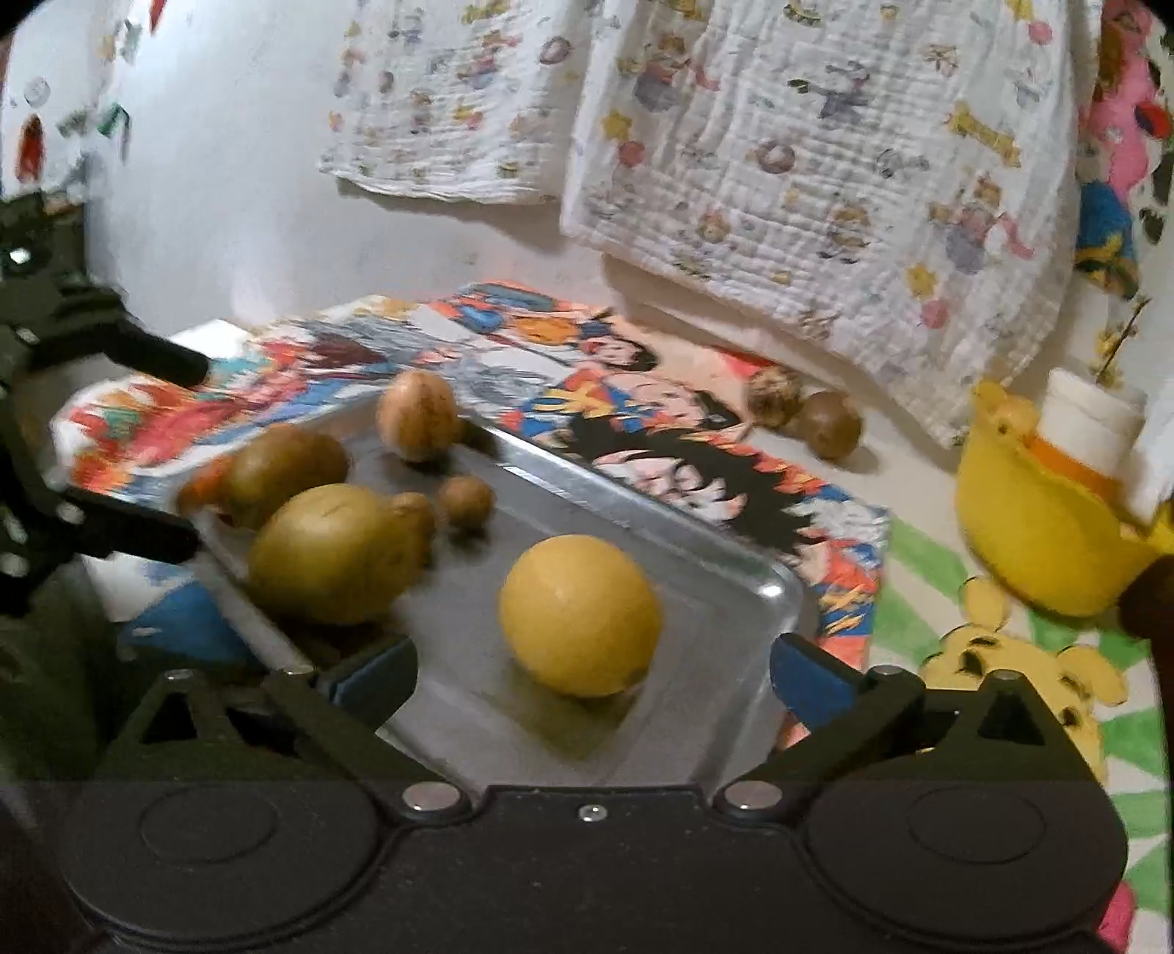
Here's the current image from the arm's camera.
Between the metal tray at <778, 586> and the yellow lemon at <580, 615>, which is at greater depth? The metal tray.
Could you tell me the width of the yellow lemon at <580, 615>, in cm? Approximately 5.6 cm.
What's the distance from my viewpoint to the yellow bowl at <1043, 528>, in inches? Approximately 10.1 in.
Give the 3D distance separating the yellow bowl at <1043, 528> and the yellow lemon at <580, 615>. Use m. Approximately 0.297 m.
